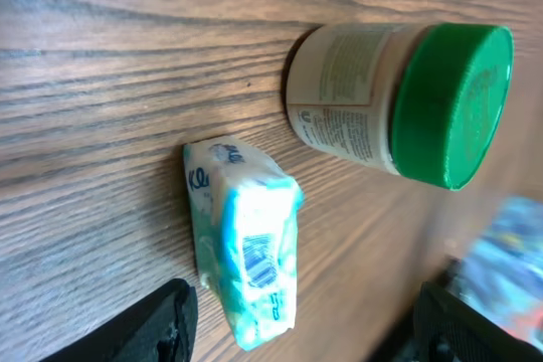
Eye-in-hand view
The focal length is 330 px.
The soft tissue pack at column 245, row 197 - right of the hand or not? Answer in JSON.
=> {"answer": false}
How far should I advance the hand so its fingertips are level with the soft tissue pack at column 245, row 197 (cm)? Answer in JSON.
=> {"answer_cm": 1.8}
